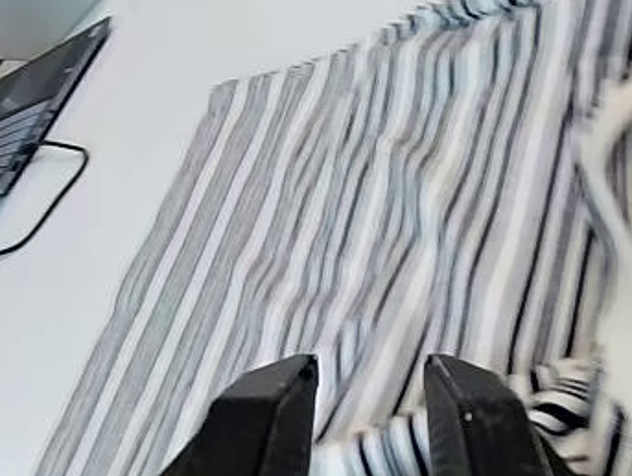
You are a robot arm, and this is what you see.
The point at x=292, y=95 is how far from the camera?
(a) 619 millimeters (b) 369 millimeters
(b) 369 millimeters

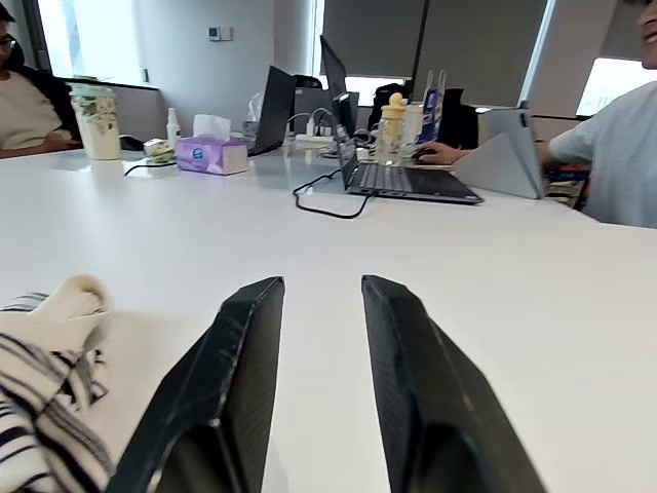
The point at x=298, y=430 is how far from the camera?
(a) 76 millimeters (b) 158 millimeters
(b) 158 millimeters

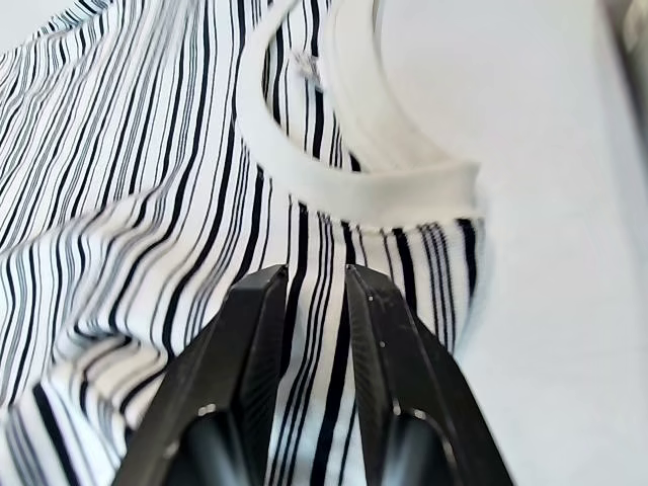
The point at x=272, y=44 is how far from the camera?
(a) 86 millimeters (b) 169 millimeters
(b) 169 millimeters

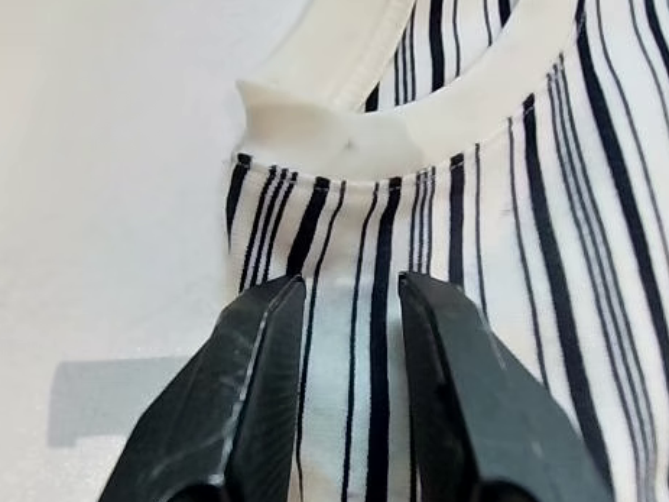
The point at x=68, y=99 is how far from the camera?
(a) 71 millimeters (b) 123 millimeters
(b) 123 millimeters

